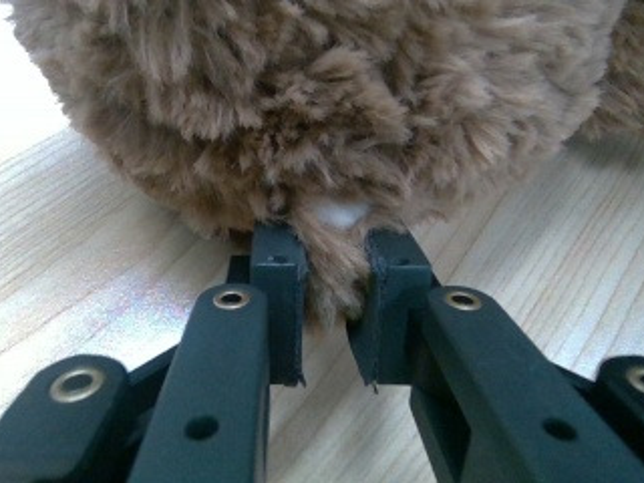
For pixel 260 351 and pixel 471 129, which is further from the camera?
pixel 471 129

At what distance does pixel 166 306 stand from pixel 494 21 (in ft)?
0.327

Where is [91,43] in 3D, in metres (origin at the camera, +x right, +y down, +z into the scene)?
(-0.040, -0.035, 0.073)

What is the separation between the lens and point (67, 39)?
75 millimetres

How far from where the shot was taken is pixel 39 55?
0.267 ft

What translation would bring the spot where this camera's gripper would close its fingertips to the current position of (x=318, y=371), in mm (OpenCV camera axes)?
(-3, 32, 1)

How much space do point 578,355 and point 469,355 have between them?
0.268ft

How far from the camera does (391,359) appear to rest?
3.37 inches

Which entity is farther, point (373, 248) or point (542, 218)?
point (542, 218)

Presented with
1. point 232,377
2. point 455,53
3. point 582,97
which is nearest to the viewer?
point 232,377

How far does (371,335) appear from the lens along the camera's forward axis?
8.6cm

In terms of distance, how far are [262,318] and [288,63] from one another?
44mm

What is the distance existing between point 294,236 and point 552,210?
10.2cm

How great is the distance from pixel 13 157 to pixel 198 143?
0.292 ft

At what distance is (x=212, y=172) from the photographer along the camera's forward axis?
0.278 ft

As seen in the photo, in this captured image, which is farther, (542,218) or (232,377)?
(542,218)

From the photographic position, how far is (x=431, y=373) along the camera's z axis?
0.251ft

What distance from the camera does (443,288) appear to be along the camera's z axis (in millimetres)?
79

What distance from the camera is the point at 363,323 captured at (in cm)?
9.0

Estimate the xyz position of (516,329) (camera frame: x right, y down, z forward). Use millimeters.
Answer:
(30, 13, 69)

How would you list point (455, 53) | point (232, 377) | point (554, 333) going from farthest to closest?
point (554, 333)
point (455, 53)
point (232, 377)

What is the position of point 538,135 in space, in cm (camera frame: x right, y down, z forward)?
(4.7, -2.3, 9.8)

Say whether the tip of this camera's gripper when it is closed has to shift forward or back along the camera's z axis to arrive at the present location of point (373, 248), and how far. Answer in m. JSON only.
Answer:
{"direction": "back", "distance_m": 0.024}

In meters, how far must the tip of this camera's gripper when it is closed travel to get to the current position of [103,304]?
0.063

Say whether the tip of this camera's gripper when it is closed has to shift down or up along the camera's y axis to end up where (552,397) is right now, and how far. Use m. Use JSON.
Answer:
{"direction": "down", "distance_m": 0.017}

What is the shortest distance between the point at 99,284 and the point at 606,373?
11.4 centimetres

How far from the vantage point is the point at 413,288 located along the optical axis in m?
0.082
